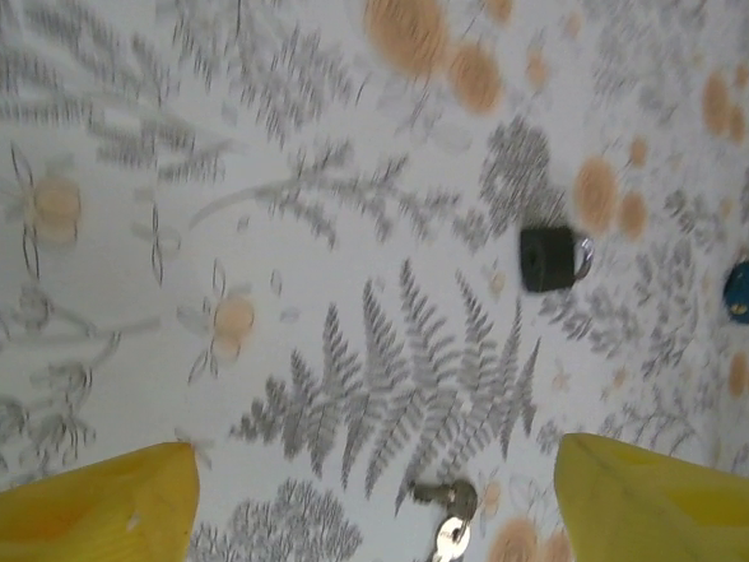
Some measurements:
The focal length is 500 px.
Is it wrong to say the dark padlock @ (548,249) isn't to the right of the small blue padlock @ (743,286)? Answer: no
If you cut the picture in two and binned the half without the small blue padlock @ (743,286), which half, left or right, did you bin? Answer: left
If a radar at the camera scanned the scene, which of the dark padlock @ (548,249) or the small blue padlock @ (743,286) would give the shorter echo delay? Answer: the dark padlock
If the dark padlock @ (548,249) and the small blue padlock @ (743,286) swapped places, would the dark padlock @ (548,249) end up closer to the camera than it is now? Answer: no
